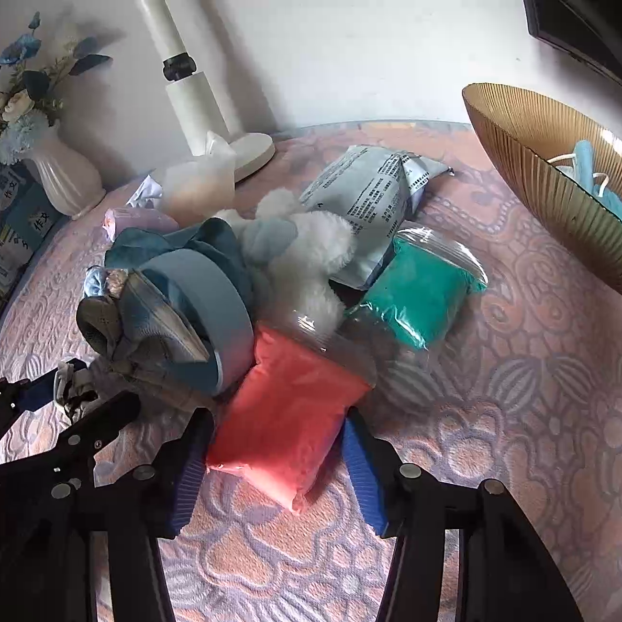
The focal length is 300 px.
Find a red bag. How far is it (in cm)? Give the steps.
Position in the image: (283, 417)
Edges: (235, 395), (331, 445)
Apparent size = √((331 − 235)² + (445 − 395)²) = 108 px
Real size ≈ 4.0 cm
Depth = focal length × real size ÷ apparent size = 300 × 4.0 ÷ 108 = 11.1 cm
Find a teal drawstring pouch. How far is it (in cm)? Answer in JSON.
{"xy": [419, 294], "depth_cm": 11.2}
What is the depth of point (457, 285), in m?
0.113
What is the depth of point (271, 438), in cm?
9.8
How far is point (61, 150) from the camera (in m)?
0.295
